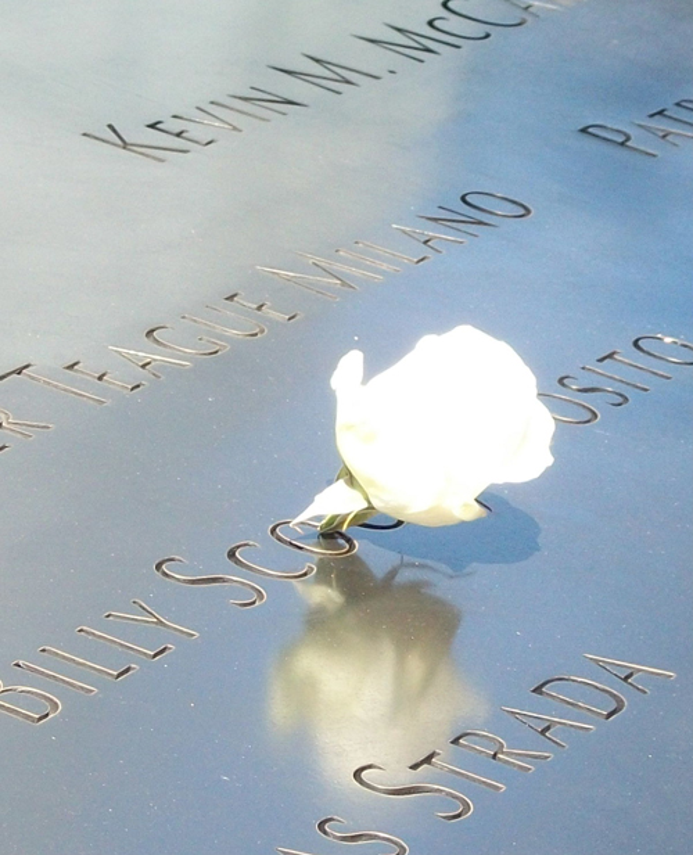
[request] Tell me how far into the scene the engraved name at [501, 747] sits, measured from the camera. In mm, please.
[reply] Approximately 782 mm.
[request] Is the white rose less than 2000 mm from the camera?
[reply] Yes.
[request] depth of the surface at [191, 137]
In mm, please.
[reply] Approximately 1194 mm.
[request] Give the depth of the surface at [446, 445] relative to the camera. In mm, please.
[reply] Approximately 813 mm.
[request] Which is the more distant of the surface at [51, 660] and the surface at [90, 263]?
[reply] The surface at [90, 263].
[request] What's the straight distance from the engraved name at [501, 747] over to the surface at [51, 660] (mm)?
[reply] Approximately 127 mm.
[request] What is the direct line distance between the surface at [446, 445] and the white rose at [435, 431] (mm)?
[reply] Approximately 5 mm.
